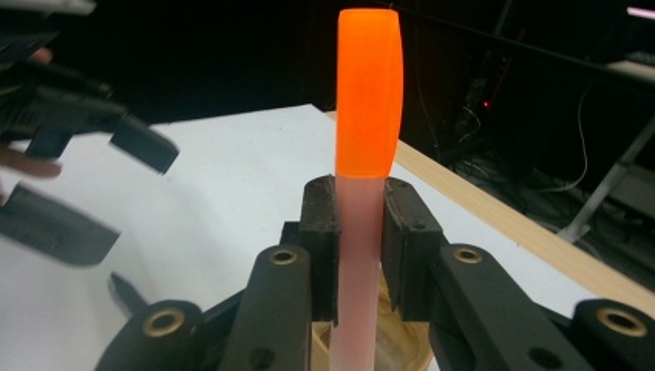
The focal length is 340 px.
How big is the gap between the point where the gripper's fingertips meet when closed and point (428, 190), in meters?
0.335

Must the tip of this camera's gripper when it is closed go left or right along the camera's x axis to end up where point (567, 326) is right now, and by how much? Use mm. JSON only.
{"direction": "right", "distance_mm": 34}

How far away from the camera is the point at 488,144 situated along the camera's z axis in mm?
1836

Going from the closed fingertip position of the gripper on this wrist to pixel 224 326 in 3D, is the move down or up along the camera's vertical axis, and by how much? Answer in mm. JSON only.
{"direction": "down", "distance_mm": 18}

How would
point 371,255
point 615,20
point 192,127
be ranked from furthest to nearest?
1. point 615,20
2. point 192,127
3. point 371,255

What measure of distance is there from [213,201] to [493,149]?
5.849 ft

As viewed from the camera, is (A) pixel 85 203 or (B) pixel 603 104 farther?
(B) pixel 603 104

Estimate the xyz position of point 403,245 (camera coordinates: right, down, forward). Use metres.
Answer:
(0.017, 0.013, 0.074)

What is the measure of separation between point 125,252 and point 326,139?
30.6cm

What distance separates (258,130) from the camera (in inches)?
19.31

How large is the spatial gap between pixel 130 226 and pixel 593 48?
1574 millimetres

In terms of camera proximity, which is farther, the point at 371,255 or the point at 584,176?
the point at 584,176

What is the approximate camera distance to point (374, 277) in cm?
9.5

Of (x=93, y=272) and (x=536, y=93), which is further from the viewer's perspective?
(x=536, y=93)

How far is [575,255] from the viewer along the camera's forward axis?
391 millimetres

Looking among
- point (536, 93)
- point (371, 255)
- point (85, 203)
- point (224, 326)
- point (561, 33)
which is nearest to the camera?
point (224, 326)

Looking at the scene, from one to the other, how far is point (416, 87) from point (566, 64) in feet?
2.156

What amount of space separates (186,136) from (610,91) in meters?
1.644

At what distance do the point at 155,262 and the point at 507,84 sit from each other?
1.884 meters

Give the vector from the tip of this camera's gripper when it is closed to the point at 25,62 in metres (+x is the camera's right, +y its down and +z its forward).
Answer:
(-0.181, -0.079, 0.078)

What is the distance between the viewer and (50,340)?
21.2cm

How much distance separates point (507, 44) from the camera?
37.25 inches

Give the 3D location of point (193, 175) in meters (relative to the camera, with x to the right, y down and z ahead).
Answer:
(-0.149, -0.012, 0.377)

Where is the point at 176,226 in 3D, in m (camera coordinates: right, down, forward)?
(-0.138, 0.038, 0.310)

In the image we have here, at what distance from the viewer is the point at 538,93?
4.948ft

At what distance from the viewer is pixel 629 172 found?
126.3cm

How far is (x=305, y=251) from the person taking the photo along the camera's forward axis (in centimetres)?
7.1
